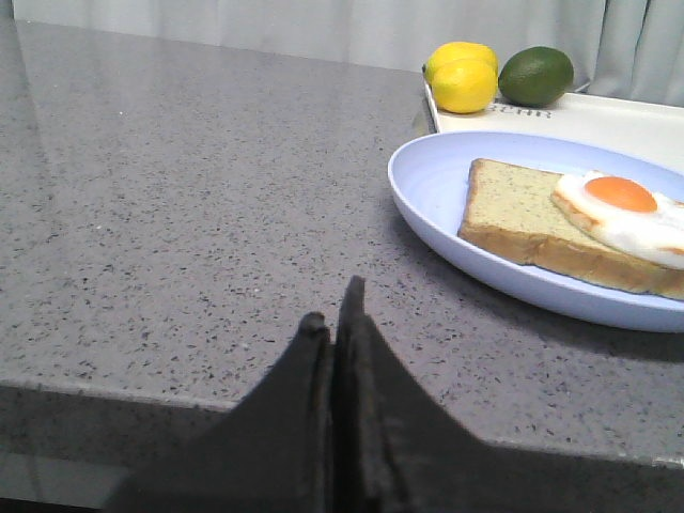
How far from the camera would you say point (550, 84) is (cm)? Approx. 58.8 cm.
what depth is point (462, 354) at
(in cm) Approx. 22.1 cm.
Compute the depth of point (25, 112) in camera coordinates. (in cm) Approx. 42.2 cm.
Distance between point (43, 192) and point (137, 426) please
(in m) Approx. 0.183 m.
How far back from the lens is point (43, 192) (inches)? Approx. 12.1 in.
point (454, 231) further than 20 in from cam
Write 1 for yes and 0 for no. 0
